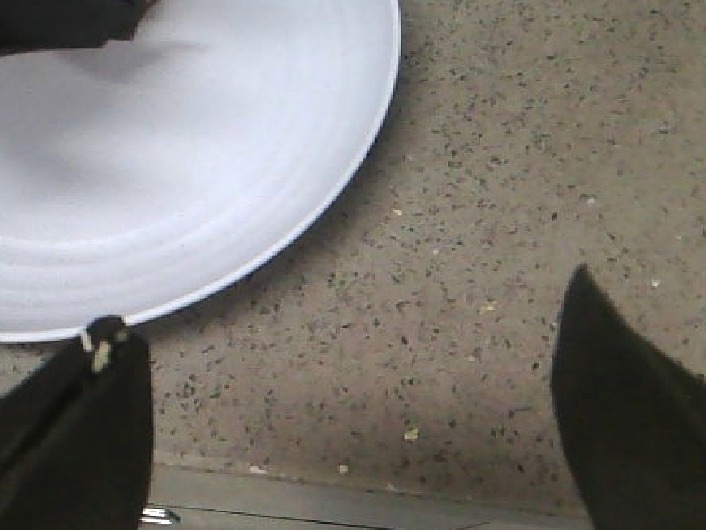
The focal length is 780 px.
Determine how far the end effector tips are from the plate at pixel x=70, y=187. (in millimeters)
about 178 millimeters

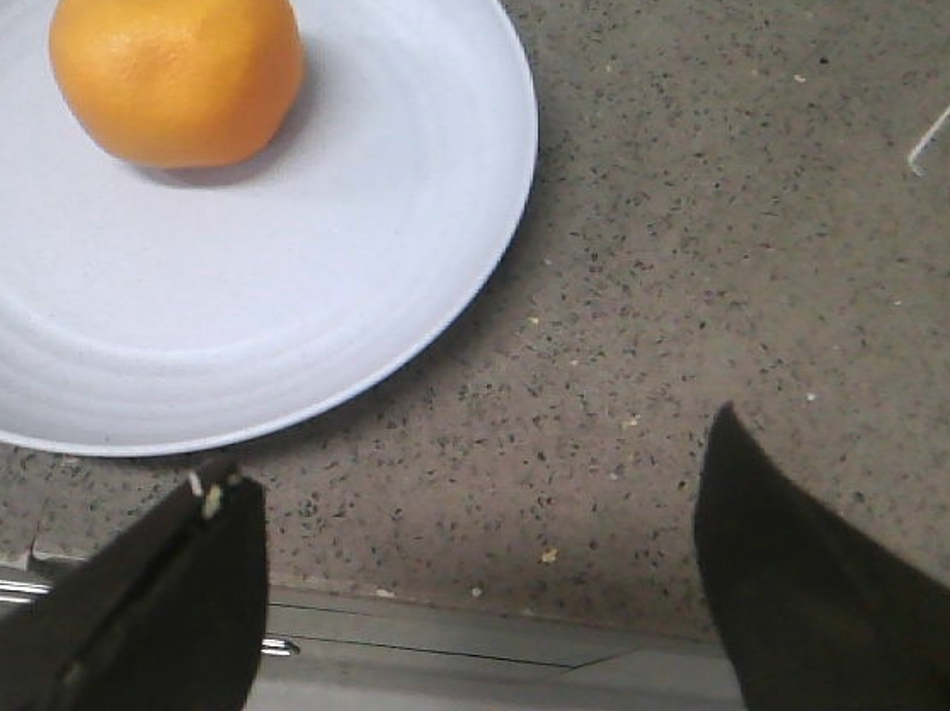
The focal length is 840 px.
Determine how far the end effector tips are from the plate at pixel x=118, y=310. (in millimeters)
about 183 millimeters

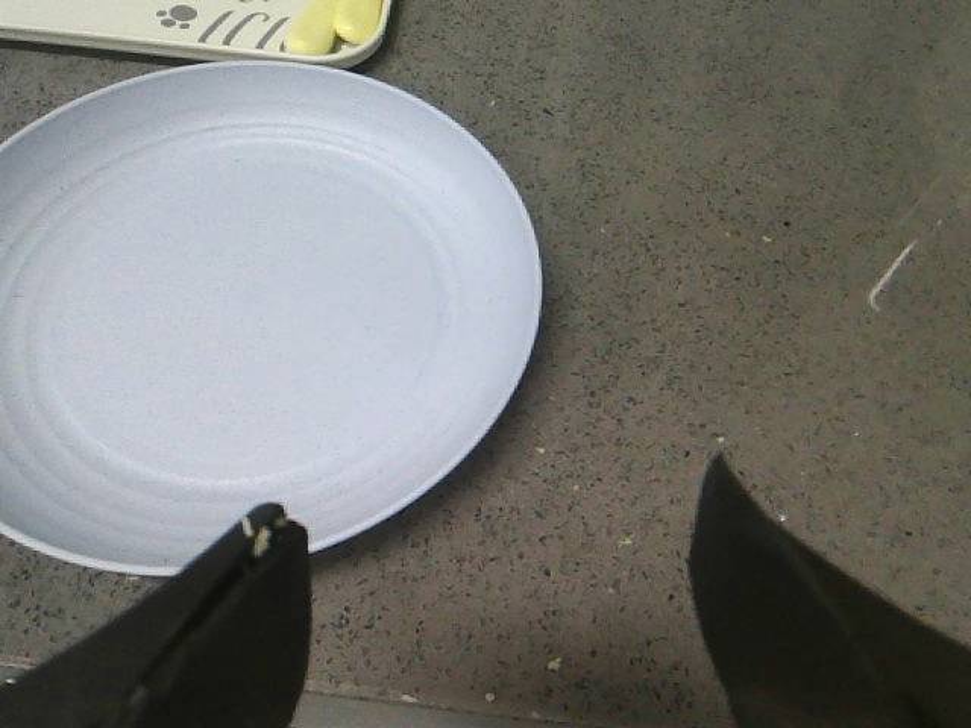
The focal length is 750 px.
Determine how far the end effector tips are from the plate at pixel x=270, y=266. (in millimeters)
about 223 millimeters

